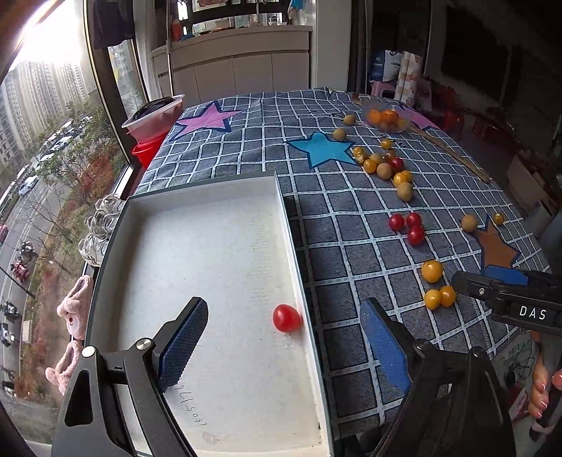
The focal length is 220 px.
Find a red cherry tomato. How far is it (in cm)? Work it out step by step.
Pixel: (287, 319)
Edge pixels: (279, 304), (292, 331)
Span in the image = √((292 - 279)² + (331 - 304)²) = 30 px
Actual span ≈ 2.4 cm
Distance from the camera = focal length × actual span / span in the image = 220 × 2.4 / 30 = 17.6 cm
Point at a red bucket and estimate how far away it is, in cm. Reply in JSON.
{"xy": [145, 151], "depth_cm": 91.8}
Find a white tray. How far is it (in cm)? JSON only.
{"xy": [213, 240], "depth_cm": 23.4}
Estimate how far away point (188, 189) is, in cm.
25.2
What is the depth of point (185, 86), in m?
1.194
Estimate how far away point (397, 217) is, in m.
0.233
